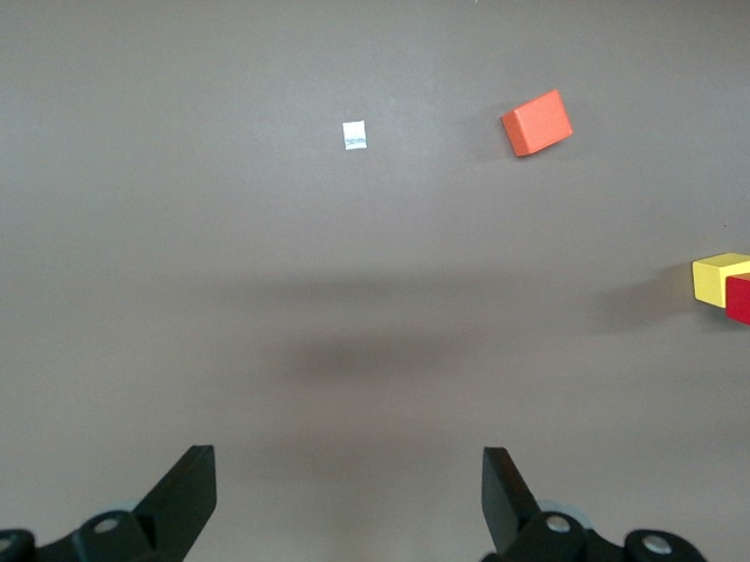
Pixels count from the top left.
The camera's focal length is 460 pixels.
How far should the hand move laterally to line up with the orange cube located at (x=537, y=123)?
18.0 centimetres to the right
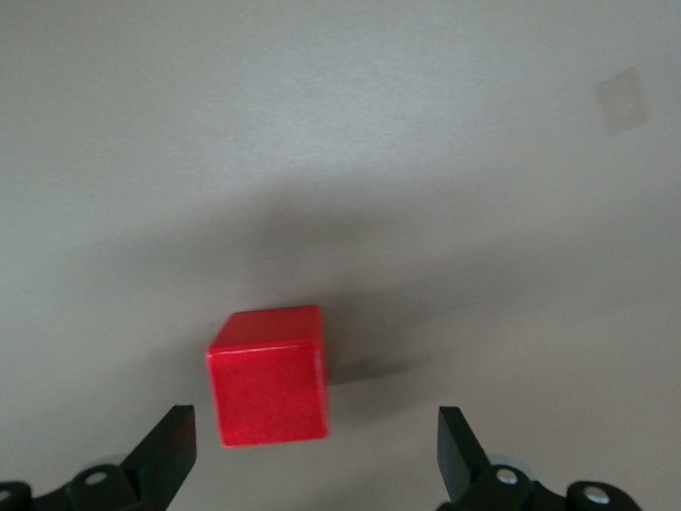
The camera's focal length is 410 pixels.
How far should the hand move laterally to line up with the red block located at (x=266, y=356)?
2.5 centimetres to the left
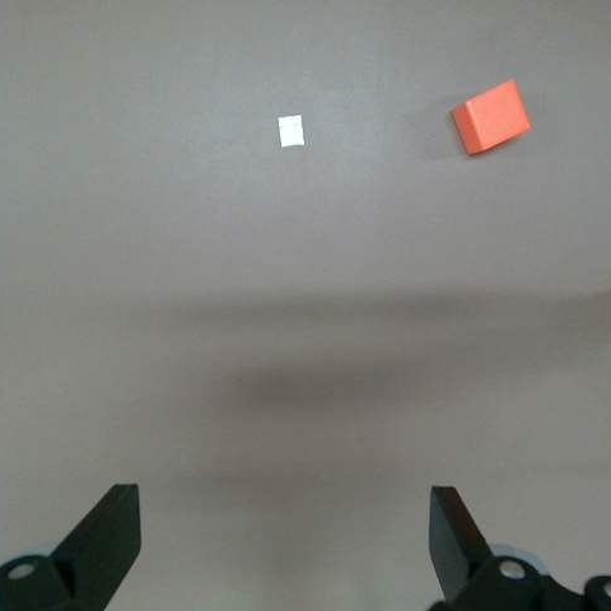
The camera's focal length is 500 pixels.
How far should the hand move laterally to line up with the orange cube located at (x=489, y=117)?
17.9 centimetres to the right
